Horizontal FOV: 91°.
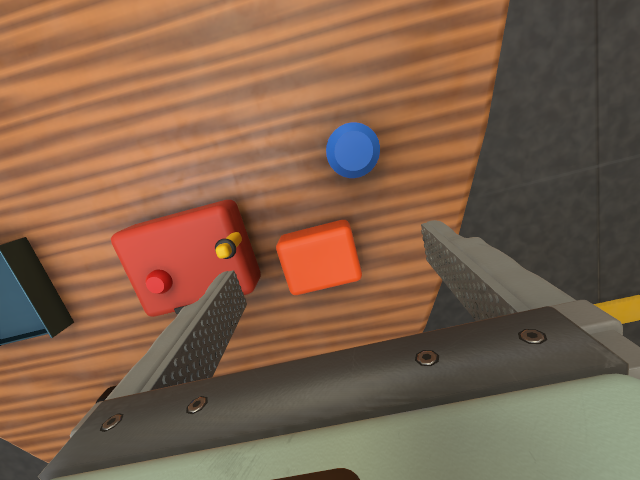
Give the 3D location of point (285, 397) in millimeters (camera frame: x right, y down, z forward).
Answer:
(-7, 32, 64)

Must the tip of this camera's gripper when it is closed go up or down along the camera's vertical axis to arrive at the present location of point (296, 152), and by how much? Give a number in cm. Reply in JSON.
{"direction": "up", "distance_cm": 11.7}

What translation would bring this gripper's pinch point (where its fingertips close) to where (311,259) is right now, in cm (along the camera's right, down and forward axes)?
(-1.6, 0.7, 17.6)

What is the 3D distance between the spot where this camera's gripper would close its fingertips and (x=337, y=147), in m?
0.17

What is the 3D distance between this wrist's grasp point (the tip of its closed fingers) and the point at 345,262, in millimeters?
178

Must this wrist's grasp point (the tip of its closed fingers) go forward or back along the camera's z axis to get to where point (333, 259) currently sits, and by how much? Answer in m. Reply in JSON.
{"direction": "forward", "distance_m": 0.176}

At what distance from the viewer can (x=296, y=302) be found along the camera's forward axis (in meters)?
0.43

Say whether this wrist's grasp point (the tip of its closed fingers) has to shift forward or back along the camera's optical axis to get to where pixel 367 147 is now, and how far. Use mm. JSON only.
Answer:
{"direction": "forward", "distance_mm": 133}

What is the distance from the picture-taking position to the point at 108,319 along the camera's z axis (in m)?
0.44

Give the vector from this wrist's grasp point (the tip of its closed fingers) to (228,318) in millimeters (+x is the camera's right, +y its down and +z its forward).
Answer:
(-53, 26, -22)

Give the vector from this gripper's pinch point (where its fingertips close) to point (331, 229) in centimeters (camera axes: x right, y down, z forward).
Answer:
(0.7, -2.7, 17.2)

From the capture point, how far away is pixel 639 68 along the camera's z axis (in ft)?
3.35

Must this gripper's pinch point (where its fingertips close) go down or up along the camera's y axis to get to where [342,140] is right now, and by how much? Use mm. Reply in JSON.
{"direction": "up", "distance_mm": 115}

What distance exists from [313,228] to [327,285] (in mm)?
70

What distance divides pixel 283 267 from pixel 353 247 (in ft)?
0.28

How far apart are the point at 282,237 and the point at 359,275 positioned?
0.10 metres

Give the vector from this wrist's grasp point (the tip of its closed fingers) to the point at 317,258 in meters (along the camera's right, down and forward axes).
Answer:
(-0.009, 0.006, 0.176)

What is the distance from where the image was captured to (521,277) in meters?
0.10

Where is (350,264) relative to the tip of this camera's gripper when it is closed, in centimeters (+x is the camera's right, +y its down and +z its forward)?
(2.9, 1.3, 17.7)

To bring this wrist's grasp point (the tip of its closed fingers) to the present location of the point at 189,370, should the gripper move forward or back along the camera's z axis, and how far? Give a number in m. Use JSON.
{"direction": "back", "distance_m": 0.066}
